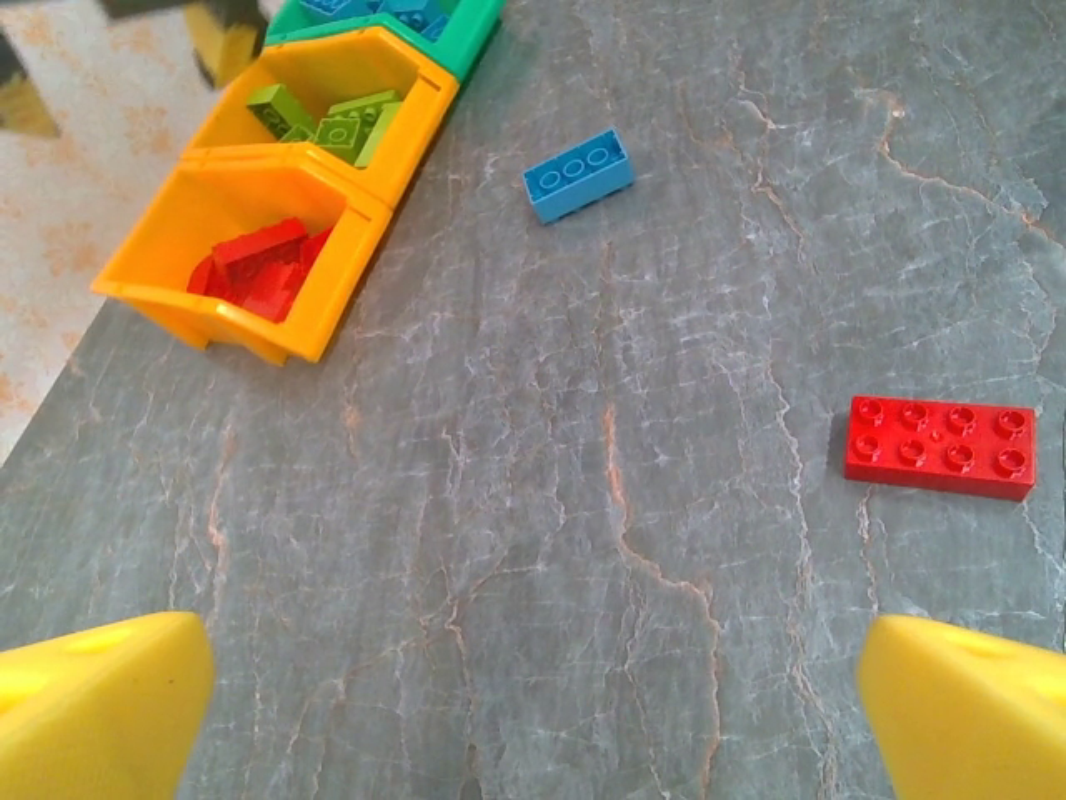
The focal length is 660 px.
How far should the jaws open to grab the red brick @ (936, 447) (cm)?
approximately 3.5 centimetres

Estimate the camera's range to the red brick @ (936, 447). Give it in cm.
approximately 25.8 centimetres

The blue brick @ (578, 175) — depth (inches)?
approximately 15.8 inches

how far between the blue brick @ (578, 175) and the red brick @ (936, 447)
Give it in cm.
approximately 24.9 centimetres

